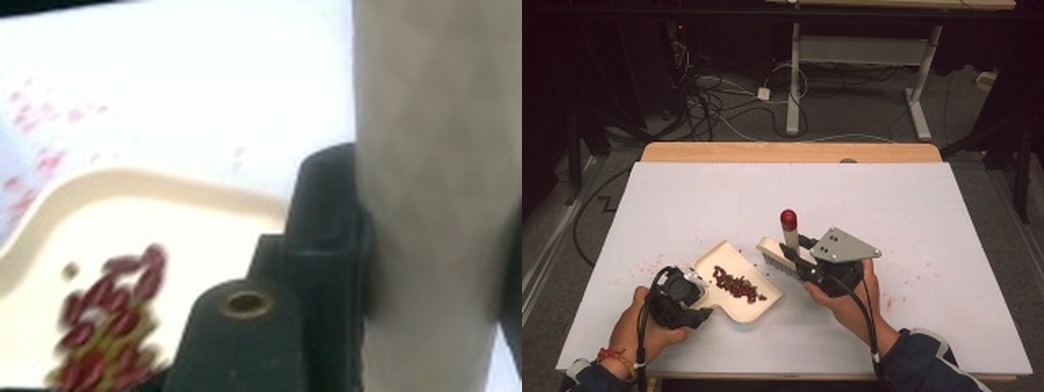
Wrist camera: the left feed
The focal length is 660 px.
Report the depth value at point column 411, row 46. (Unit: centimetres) 7.0 cm
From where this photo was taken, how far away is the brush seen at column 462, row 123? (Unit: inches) 2.9 in
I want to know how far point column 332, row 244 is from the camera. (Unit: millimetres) 78 mm
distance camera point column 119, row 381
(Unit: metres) 0.242 m
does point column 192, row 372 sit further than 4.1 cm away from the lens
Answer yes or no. yes
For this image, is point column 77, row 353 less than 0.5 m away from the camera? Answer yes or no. yes
